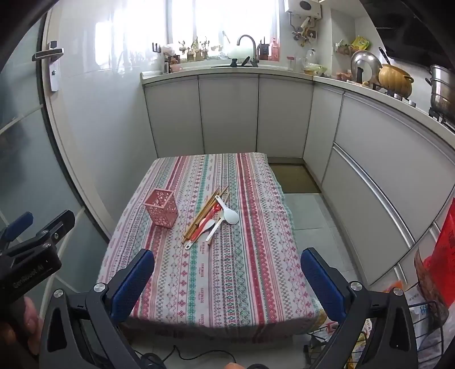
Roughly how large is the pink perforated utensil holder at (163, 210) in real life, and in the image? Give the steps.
Real span: about 12.7 cm
Edges: (157, 188), (164, 227)
Apparent span = sqrt((164 - 157)^2 + (227 - 188)^2) = 40 px
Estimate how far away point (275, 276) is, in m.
0.419
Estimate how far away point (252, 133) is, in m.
1.239
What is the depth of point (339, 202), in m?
0.872
